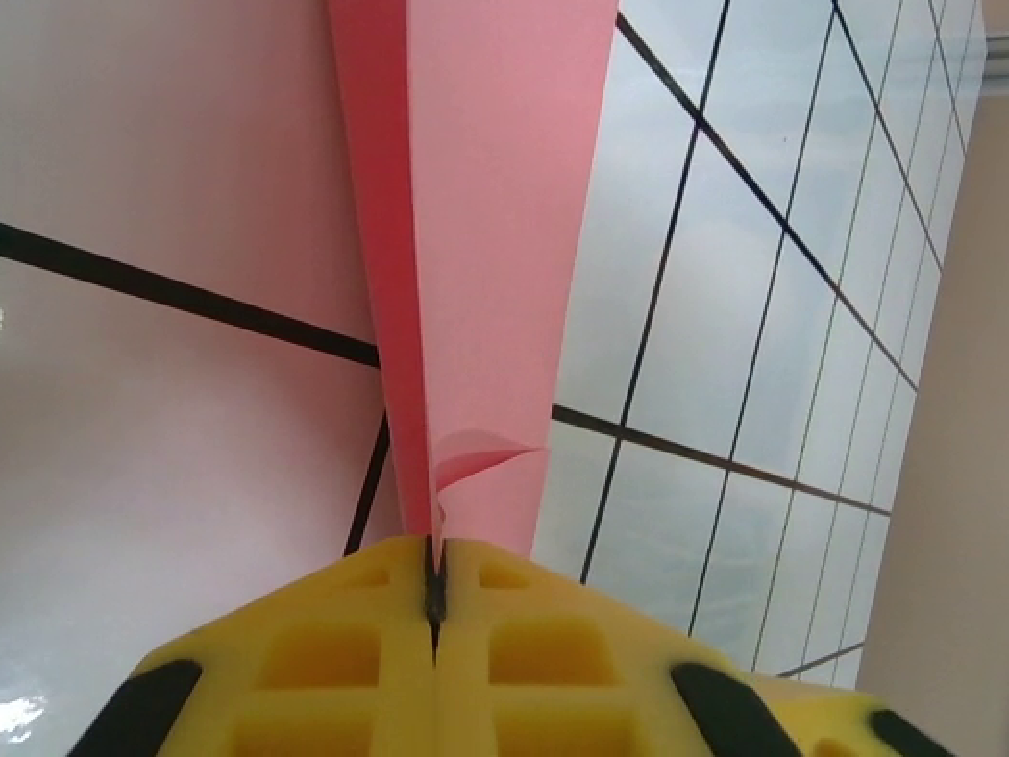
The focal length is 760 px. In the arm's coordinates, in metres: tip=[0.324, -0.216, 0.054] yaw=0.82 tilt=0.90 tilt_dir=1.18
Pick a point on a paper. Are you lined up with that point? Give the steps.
Paper: at (473, 18)
Going straight down, the gripper lands at: (222, 479)
Error right in the picture ≈ 0.054 m
Error up in the picture ≈ 0.077 m
Picture right, in the arm's axes = (cos(yaw), sin(yaw)) = (cos(0.82), sin(0.82)) = (0.682, 0.731)
Picture up, in the arm's axes = (-sin(yaw), cos(yaw)) = (-0.731, 0.682)
Move = error right × picture right + error up × picture up = 0.054 × (0.682, 0.731) + 0.077 × (-0.731, 0.682) = (-0.019, 0.092) m
Goal = tip + move = (0.324, -0.216) + (-0.019, 0.092) = (0.305, -0.124) m
Distance to move = √((-0.019)² + 0.092²) = 0.094 m
Lined up (within 0.02 m)? 0.094 ≥ 0.02, so no
